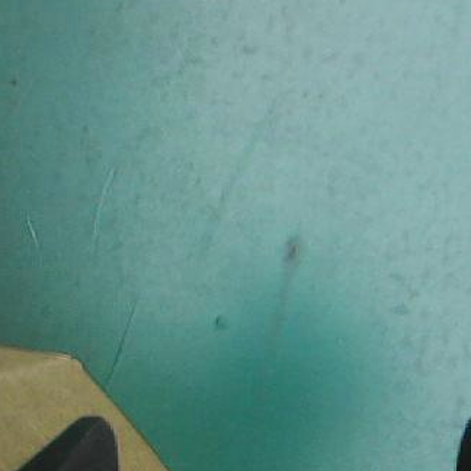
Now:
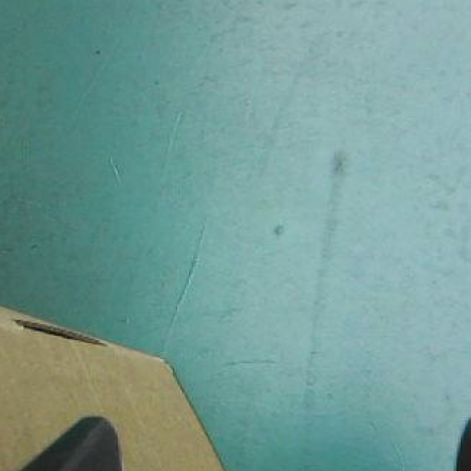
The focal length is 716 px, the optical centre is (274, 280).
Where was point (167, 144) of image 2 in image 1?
[96, 207]
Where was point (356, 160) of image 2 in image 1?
[312, 248]
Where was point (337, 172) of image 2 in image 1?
[290, 260]
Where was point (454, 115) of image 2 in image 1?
[426, 206]
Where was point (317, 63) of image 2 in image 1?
[278, 124]
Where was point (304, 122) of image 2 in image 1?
[257, 196]
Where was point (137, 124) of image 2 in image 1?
[61, 177]
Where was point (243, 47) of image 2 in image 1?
[193, 94]
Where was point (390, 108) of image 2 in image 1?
[356, 189]
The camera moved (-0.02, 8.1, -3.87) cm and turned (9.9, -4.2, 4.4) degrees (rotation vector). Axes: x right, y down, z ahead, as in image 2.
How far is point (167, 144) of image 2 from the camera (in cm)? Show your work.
Match in image 1: (96, 207)
Lens distortion: small
Corrected for the turn = (96, 207) rotated by (-9.9, 4.2, -4.4) degrees = (151, 343)
Shift in y = 343 − 144 = 199 px
Pixels from centre = 343 − 280 = 63 px
Depth = (focal length × move down − pixels from centre × move ahead) ÷ shift = (716 × 8.1 − 63 × (-3.87)) ÷ 199 = (5799.6 − (-243.81)) ÷ 199 = 6043.41 ÷ 199 = 30.4 cm
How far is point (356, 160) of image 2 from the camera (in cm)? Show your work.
Match in image 1: (312, 248)
Lens distortion: small
Corrected for the turn = (312, 248) rotated by (-9.9, 4.2, -4.4) degrees = (368, 367)
Shift in y = 367 − 160 = 207 px
Pixels from centre = 367 − 280 = 87 px
Depth = (focal length × move down − pixels from centre × move ahead) ÷ shift = (716 × 8.1 − 87 × (-3.87)) ÷ 207 = (5799.6 − (-336.69)) ÷ 207 = 6136.29 ÷ 207 = 29.6 cm
